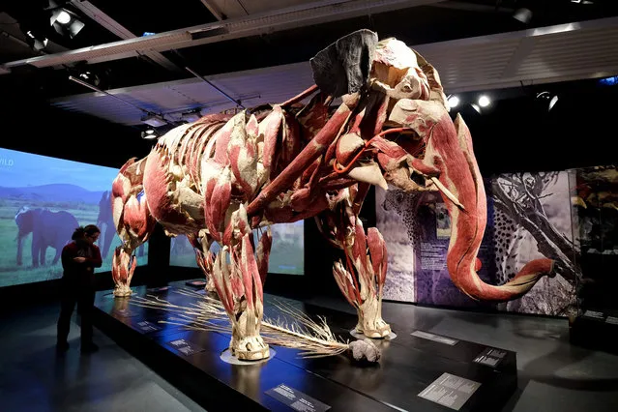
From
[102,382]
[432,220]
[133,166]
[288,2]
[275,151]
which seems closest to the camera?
[275,151]

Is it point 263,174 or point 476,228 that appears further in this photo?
point 263,174

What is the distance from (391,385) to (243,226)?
4.40 ft

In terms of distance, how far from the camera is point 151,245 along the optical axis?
789 cm

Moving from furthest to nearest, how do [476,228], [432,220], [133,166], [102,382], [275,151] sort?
[432,220]
[133,166]
[102,382]
[275,151]
[476,228]

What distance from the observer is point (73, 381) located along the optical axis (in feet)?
9.14

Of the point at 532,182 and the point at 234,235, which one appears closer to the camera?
the point at 234,235

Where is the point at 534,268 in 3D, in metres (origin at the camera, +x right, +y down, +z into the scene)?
(0.87, 0.24, 1.34)

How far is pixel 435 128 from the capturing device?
4.91 ft

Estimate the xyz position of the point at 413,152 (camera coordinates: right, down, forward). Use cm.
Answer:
(54, -28, 179)

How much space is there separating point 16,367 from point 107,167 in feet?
14.7

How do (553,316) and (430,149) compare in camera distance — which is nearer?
(430,149)

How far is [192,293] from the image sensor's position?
5156 mm

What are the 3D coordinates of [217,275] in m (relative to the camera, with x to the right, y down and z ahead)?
(-0.65, 0.49, 2.45)

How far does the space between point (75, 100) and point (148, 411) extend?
16.2 ft

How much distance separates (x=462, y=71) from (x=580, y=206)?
2.14 metres

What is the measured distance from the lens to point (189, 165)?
3000 mm

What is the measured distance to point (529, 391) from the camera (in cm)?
252

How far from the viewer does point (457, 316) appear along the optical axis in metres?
4.89

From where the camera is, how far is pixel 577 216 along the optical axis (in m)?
4.16

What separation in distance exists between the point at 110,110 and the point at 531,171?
6645 mm

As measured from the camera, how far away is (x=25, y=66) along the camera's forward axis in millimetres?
4480

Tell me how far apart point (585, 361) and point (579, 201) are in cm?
186
